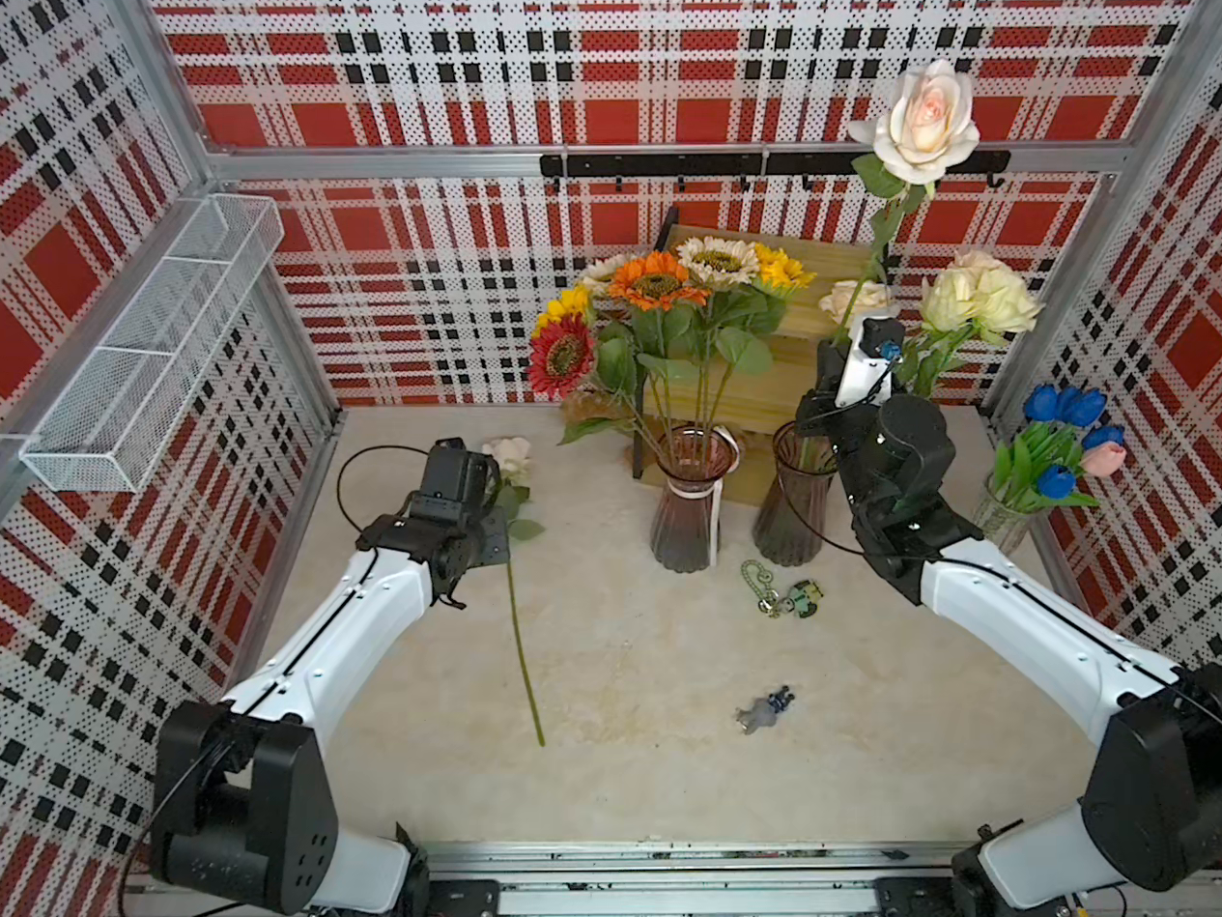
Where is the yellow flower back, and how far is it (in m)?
(576, 298), 0.754 m
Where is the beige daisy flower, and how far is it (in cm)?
(726, 267), 75.0 cm
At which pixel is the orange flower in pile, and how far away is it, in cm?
(653, 284), 75.2 cm
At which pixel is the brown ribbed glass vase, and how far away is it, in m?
(786, 532), 0.985 m
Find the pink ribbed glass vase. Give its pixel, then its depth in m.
(696, 460), 0.942 m
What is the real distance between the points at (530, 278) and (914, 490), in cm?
70.9
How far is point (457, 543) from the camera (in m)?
0.633
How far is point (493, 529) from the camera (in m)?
0.798
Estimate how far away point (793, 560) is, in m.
1.024
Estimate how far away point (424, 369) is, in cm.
124.5
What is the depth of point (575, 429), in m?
0.768
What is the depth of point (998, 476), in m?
0.895
